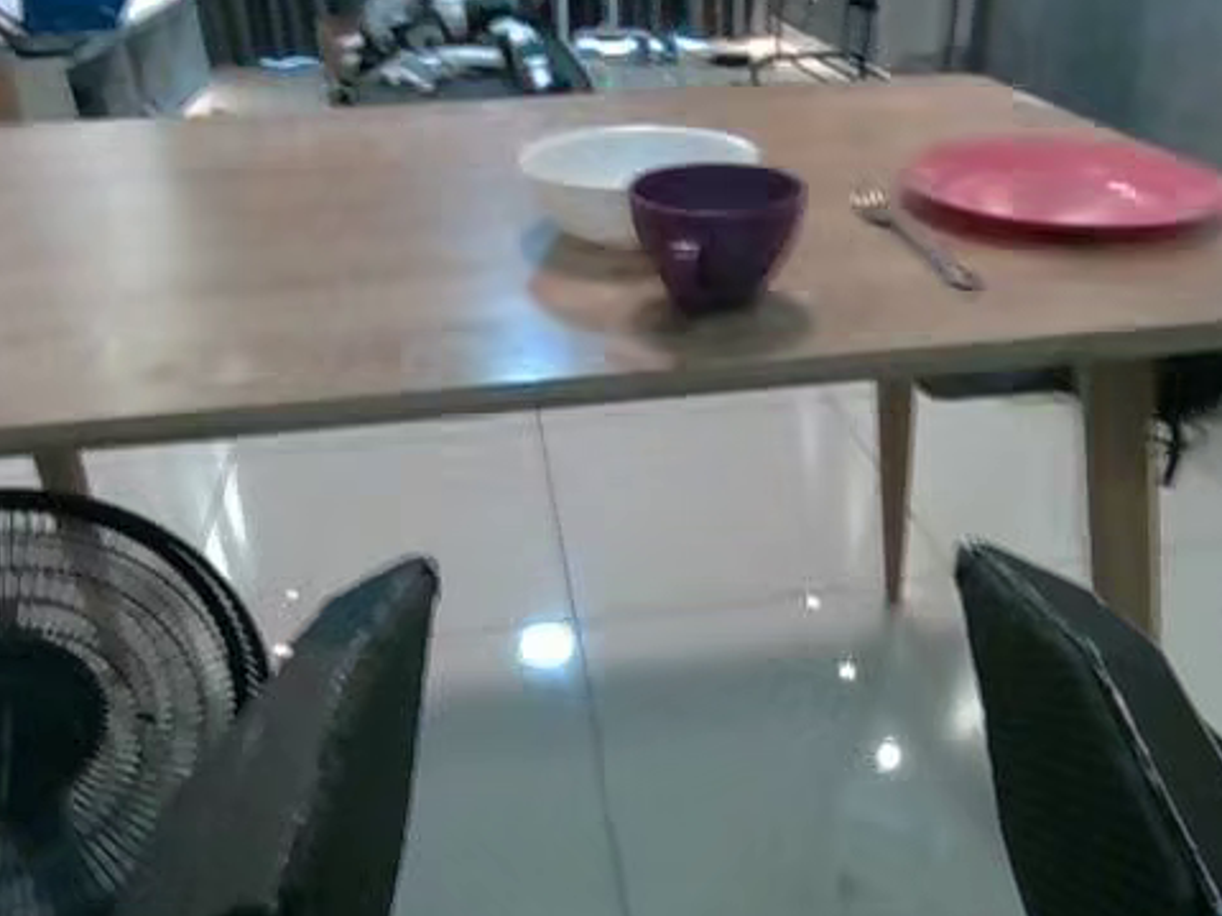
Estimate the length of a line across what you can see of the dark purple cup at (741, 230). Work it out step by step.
True span ~ 7.4 cm
Opposite edges: (647, 247), (798, 221)
Apparent span = sqrt((798 - 647)**2 + (247 - 221)**2) = 153 px
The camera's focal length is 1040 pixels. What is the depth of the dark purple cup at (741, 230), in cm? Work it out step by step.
Distance from the camera = focal length * true span / apparent span = 1040 * 7.4 / 153 = 50.3 cm
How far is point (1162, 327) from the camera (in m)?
0.520
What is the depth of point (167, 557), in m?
0.669
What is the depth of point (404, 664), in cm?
9.5
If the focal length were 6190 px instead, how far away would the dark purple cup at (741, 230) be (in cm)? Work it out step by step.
Distance from the camera = focal length * true span / apparent span = 6190 * 7.4 / 153 = 299.4 cm
